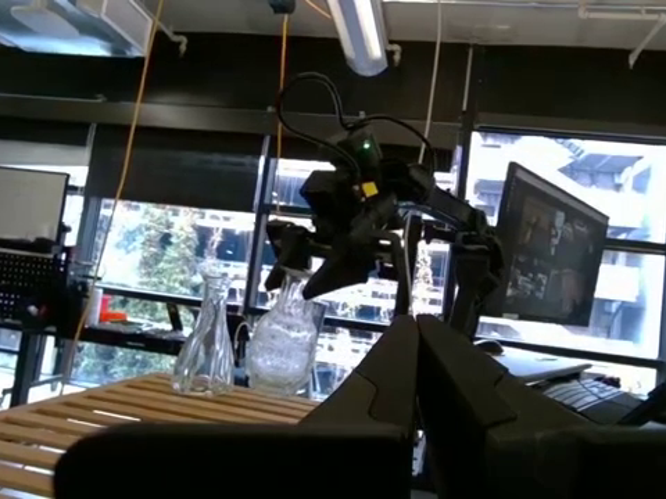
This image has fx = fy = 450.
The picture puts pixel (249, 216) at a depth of 11 ft.
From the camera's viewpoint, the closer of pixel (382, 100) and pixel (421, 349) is pixel (421, 349).
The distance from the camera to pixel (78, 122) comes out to 12 ft.
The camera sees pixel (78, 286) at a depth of 7 ft.
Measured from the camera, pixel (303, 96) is 11 ft away.
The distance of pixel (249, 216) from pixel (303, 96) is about 3 ft.
